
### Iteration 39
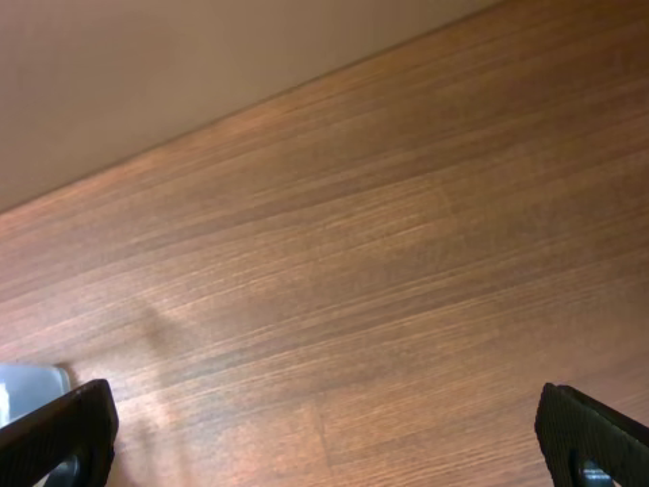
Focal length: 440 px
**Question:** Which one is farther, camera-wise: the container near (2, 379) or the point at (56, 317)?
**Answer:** The point at (56, 317).


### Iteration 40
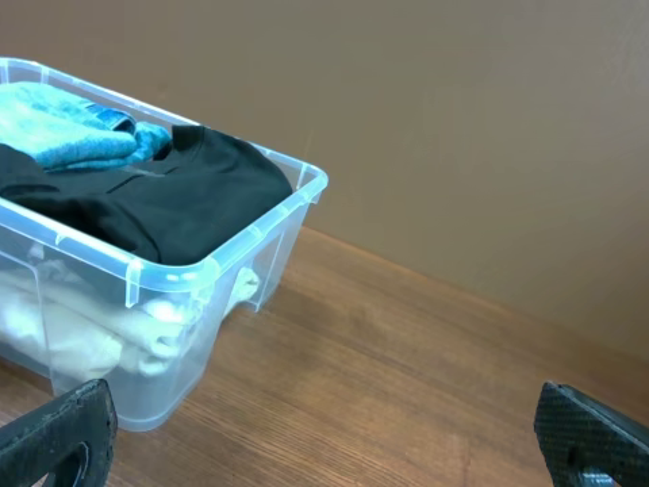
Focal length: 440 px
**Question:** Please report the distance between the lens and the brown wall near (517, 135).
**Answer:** 529 millimetres.

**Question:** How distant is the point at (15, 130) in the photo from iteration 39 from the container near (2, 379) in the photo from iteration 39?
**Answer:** 203 millimetres.


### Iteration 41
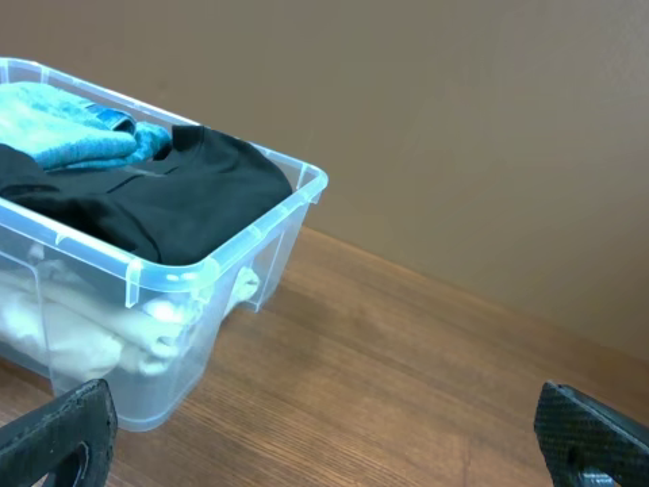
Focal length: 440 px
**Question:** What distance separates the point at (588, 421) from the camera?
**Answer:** 77 millimetres.

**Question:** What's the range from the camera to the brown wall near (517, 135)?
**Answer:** 529 millimetres.

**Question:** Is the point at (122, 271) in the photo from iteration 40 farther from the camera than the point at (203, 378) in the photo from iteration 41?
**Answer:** Nope.

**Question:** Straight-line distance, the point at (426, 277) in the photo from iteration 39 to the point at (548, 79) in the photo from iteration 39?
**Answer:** 216 millimetres.

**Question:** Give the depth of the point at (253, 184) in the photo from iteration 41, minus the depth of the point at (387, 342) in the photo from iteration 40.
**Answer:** -62 millimetres.

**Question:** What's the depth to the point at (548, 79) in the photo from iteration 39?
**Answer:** 393 millimetres.

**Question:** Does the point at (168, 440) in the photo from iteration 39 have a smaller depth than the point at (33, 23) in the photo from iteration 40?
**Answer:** Yep.

